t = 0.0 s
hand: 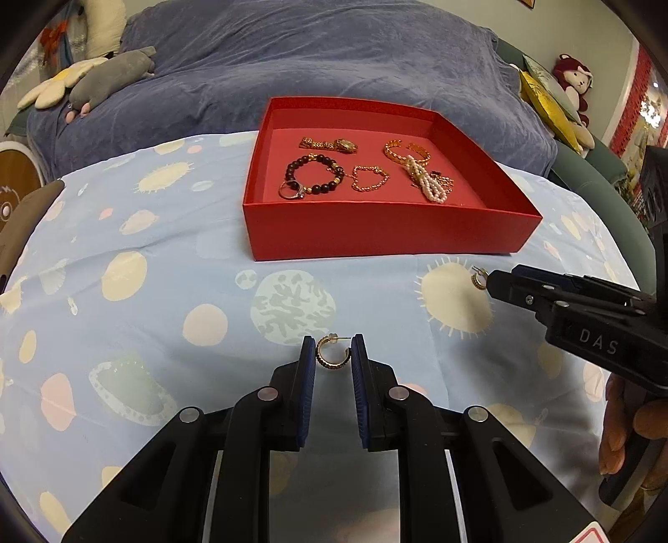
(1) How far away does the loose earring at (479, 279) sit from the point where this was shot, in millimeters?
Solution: 189 millimetres
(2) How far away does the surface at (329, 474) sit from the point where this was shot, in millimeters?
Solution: 102 millimetres
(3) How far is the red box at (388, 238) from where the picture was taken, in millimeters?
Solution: 172 millimetres
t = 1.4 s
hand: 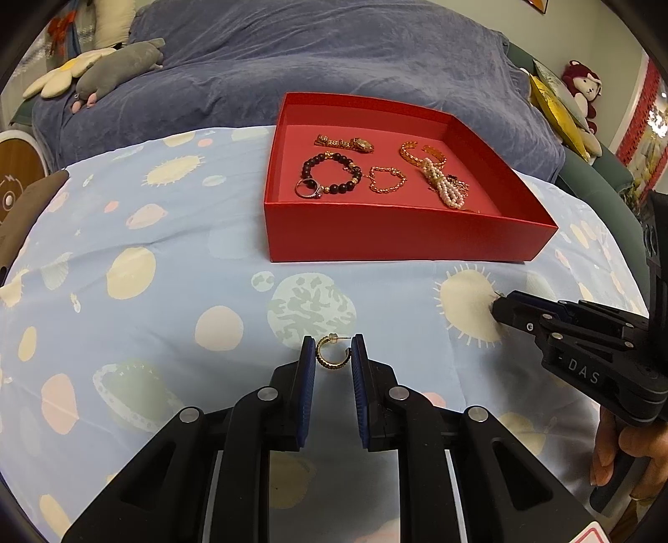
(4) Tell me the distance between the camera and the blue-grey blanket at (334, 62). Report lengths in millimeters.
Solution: 618 millimetres
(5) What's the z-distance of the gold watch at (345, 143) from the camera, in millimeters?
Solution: 269 millimetres
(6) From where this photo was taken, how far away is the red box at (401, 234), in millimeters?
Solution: 158 millimetres
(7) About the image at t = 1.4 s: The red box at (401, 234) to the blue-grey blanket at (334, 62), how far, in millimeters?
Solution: 818 millimetres
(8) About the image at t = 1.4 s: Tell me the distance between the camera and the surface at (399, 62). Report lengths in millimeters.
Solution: 739 millimetres
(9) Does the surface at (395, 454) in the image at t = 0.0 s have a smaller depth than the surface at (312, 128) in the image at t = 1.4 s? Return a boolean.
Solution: True
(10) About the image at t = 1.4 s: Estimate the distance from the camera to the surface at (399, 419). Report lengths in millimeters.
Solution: 71 millimetres
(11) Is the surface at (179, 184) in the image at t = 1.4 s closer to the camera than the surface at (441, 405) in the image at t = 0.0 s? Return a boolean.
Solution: False
